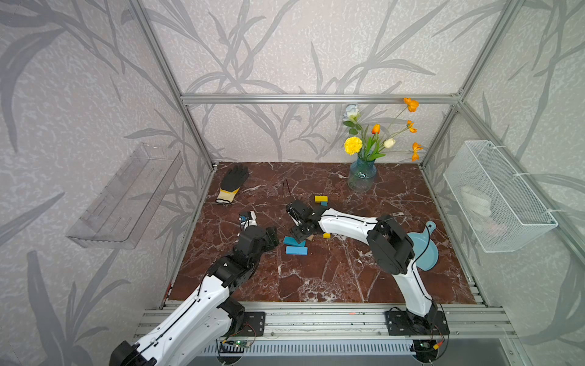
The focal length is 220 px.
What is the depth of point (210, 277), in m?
0.536
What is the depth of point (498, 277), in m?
0.798
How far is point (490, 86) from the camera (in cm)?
83.5
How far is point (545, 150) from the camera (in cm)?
64.6
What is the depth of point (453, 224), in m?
1.046
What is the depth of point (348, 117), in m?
0.977
